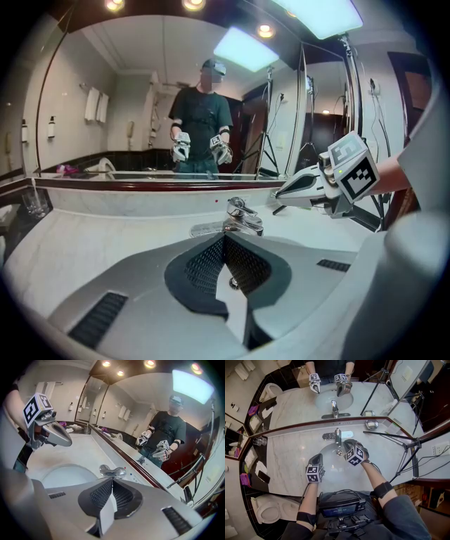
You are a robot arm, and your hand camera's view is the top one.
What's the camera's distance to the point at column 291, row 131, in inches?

32.3 in

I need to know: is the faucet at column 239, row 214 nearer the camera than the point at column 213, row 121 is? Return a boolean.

true

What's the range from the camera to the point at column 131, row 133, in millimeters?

1150 mm

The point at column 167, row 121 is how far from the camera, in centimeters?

162.3 cm

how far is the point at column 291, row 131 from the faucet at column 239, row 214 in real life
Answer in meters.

0.947 m

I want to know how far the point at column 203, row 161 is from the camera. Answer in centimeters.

90.1 cm

